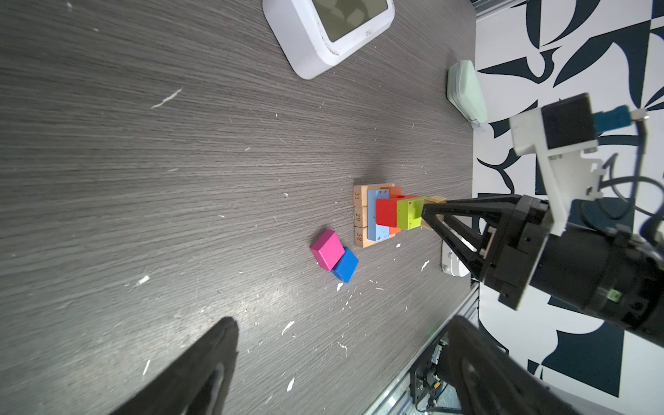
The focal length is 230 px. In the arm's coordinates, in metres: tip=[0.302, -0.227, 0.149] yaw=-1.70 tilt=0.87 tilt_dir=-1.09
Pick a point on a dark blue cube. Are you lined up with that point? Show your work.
Dark blue cube: at (344, 268)
Where the gripper would land if it went straight down: (221, 264)
Offset right in the image ≈ 0.131 m
Offset up in the image ≈ -0.028 m
Image right, in the arm's axes = (cos(yaw), sin(yaw)) = (cos(-1.70), sin(-1.70)) = (-0.129, -0.992)
Image up, in the arm's axes = (-sin(yaw), cos(yaw)) = (0.992, -0.129)
Move = offset right × image right + offset up × image up = 0.131 × (-0.129, -0.992) + (-0.028) × (0.992, -0.129) = (-0.045, -0.126) m
Goal = tip + move = (0.302, -0.227) + (-0.045, -0.126) = (0.257, -0.353) m
Length of the move = √((-0.045)² + (-0.126)²) = 0.134 m
Lined up (within 0.02 m)? 0.134 ≥ 0.02, so no
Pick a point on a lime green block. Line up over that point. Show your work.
Lime green block: at (409, 206)
Where the gripper would land if it went straight down: (221, 264)
Offset right in the image ≈ 0.170 m
Offset up in the image ≈ 0.039 m
Image right, in the arm's axes = (cos(yaw), sin(yaw)) = (cos(-1.70), sin(-1.70)) = (-0.129, -0.992)
Image up, in the arm's axes = (-sin(yaw), cos(yaw)) = (0.992, -0.129)
Move = offset right × image right + offset up × image up = 0.170 × (-0.129, -0.992) + 0.039 × (0.992, -0.129) = (0.017, -0.174) m
Goal = tip + move = (0.302, -0.227) + (0.017, -0.174) = (0.319, -0.401) m
Length of the move = √(0.017² + (-0.174)²) = 0.175 m
Lined up already (within 0.02 m)? 0.175 ≥ 0.02, so no
